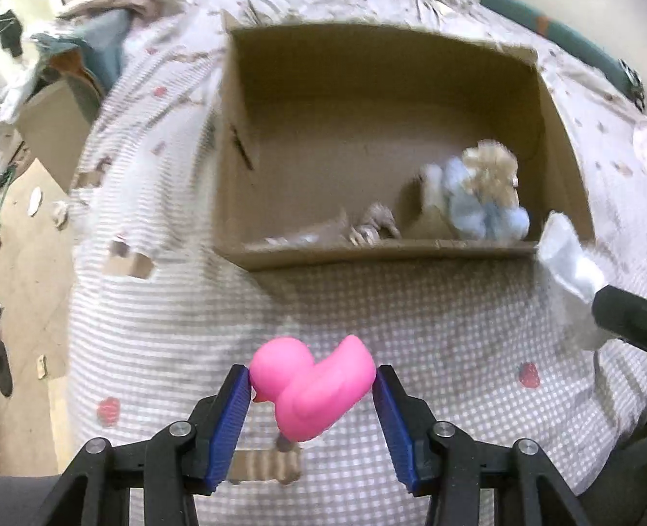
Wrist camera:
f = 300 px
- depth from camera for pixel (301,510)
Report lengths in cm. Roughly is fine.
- 13 cm
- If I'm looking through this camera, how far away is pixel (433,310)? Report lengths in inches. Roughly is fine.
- 8 in
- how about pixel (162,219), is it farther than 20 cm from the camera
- yes
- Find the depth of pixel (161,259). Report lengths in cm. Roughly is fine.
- 24 cm
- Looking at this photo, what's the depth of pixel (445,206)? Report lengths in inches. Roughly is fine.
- 9 in
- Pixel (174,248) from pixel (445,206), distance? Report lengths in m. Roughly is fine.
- 0.23 m
